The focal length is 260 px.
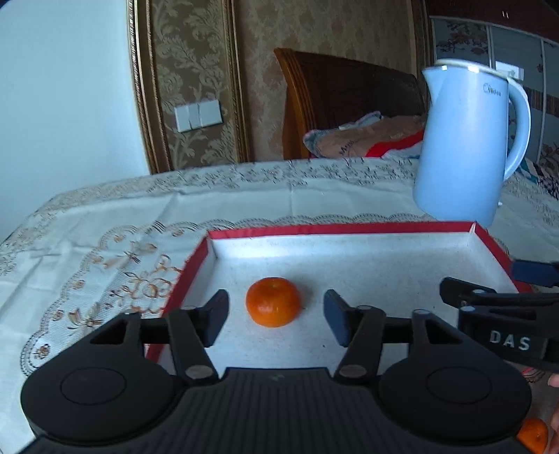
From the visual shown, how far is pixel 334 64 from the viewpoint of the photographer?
1159mm

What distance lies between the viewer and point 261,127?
109.6cm

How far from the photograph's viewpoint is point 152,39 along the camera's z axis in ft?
1.964

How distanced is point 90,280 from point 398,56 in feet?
8.222

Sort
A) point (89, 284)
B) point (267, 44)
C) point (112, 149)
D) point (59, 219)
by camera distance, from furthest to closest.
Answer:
point (267, 44)
point (112, 149)
point (59, 219)
point (89, 284)

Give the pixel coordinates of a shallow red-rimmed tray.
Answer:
(349, 228)

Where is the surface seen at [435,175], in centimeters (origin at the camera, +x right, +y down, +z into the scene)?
(22.6, -8.2, 31.6)

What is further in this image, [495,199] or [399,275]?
[495,199]

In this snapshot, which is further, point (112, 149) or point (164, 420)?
point (112, 149)

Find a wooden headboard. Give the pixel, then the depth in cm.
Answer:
[349,101], 126.0 cm

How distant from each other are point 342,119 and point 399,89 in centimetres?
94.1

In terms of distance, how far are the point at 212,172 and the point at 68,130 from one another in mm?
596

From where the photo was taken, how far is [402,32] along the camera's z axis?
5.392ft

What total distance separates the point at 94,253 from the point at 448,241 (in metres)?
0.465

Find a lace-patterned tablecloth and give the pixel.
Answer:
(105,223)

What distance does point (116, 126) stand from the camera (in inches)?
27.21

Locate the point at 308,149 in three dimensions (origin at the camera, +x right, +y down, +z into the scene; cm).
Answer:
(14.1, -35.8, 108.7)

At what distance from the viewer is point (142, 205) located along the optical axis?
427 millimetres

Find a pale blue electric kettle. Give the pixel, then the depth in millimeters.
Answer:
[461, 143], 268 millimeters

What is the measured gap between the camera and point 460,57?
2089 mm

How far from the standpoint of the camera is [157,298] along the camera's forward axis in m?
0.238
